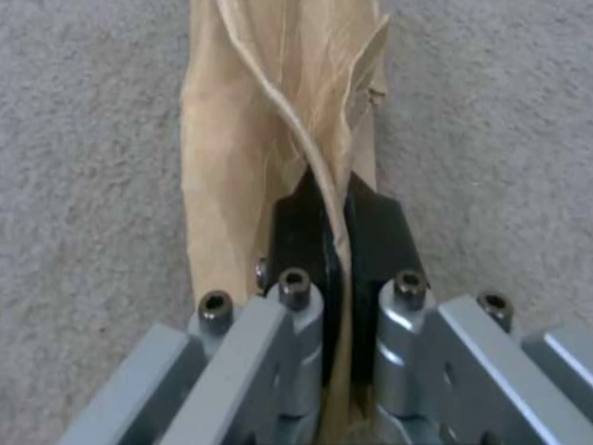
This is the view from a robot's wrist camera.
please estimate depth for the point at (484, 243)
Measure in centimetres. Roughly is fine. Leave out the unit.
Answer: 16
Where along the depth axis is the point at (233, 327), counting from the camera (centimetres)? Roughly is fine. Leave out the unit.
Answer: 8
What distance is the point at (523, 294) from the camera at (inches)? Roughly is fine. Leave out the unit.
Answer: 6
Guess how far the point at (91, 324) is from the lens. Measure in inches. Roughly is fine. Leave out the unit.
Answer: 5
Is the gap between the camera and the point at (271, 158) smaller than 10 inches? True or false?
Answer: True.
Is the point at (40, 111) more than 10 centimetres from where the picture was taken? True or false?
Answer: True.
